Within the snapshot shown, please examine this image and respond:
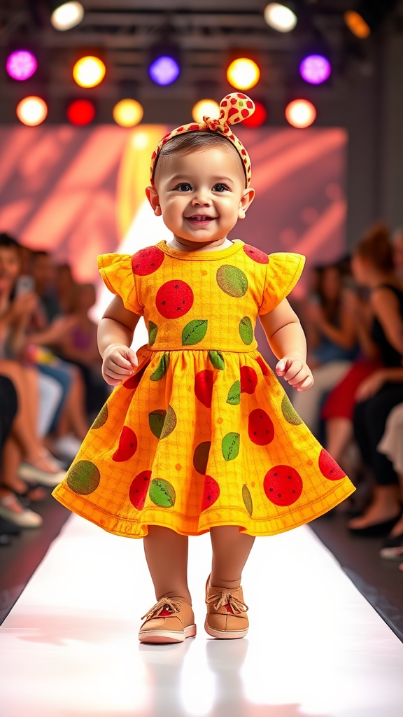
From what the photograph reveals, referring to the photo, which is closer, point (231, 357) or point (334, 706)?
point (334, 706)

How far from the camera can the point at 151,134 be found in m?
8.13

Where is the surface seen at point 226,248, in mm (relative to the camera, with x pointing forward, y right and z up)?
(2062, 54, 238)

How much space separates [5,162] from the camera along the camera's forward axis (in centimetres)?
817

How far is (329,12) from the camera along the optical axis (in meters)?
6.57

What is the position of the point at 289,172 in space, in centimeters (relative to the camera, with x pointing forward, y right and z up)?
(826, 76, 162)

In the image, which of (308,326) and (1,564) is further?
(308,326)

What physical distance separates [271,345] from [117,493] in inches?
19.7

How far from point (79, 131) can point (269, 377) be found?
6532 millimetres

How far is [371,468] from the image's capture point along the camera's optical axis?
3.97 m

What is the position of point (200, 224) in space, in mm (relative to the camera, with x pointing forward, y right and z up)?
(1985, -2, 280)

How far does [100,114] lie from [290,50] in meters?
1.98

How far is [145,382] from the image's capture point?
2.01m

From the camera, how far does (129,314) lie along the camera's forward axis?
6.96 feet

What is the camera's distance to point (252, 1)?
6.99m

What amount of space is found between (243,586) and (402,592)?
44 centimetres

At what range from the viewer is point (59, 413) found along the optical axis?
19.3 ft

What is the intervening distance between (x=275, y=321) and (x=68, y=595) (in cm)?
89

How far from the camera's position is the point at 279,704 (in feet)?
5.25

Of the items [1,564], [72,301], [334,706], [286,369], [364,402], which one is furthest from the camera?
[72,301]

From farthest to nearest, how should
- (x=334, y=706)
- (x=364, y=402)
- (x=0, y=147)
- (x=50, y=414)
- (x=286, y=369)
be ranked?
(x=0, y=147), (x=50, y=414), (x=364, y=402), (x=286, y=369), (x=334, y=706)

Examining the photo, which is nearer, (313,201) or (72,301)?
(72,301)

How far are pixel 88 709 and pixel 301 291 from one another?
6747 mm
